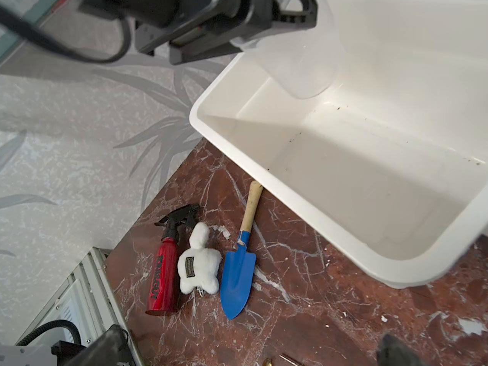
Operator: Does a push to the left in the image carry the wooden handle at 254,193 toward or away from the red spray bottle at 165,281?
Robot: toward
Operator: If this photo were flipped top to bottom, which half would the part of the white bin at 397,160 appear in, right or left?
Robot: right
Operator: If the white bin at 397,160 were pushed directly away from the centre of the photo, which way would it move in the image, right or left?
Robot: right
Operator: If a robot that mixes up left and right were told to grab the one on the right in this view, which of the red spray bottle at 165,281 or the wooden handle at 254,193 would it grab?
Robot: the red spray bottle
